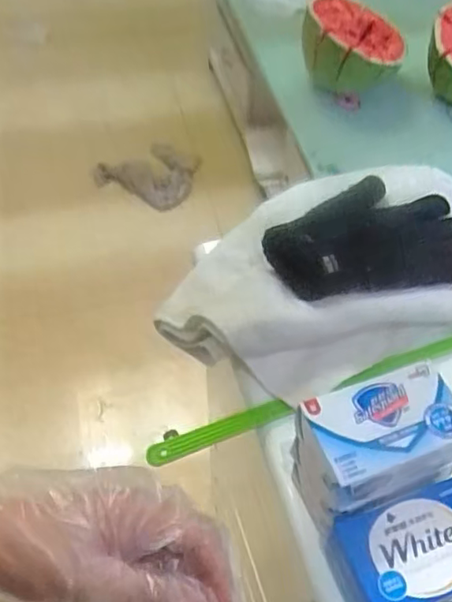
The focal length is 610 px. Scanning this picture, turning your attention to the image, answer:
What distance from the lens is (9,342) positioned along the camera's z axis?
1.83 m

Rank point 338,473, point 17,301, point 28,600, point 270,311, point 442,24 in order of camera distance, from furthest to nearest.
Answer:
point 17,301
point 442,24
point 270,311
point 338,473
point 28,600

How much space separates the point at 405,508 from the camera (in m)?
0.38

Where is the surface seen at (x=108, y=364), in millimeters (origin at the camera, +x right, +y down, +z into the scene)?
(-326, 182, 1729)

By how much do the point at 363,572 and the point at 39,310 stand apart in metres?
1.59

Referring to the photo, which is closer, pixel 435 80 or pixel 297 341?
pixel 297 341

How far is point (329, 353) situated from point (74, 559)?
0.33 m

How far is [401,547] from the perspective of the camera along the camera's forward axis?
366mm

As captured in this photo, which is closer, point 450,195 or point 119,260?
point 450,195

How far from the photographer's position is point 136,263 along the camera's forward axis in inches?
67.27

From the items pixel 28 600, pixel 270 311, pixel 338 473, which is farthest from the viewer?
pixel 270 311

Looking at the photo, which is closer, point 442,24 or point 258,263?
point 258,263

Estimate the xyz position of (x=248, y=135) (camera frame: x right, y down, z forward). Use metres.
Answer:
(0.082, -0.574, 2.209)

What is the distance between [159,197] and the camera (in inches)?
85.63

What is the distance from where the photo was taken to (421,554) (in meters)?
0.36

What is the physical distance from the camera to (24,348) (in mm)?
1801

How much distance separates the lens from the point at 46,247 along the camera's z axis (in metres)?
1.84

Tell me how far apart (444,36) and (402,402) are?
1462 millimetres

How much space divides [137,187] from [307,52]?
792 mm

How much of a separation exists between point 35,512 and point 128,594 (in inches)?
2.27

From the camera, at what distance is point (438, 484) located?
392mm

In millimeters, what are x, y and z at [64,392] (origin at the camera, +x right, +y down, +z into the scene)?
(-454, 262, 1746)

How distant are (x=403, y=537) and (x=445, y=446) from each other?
0.06 m
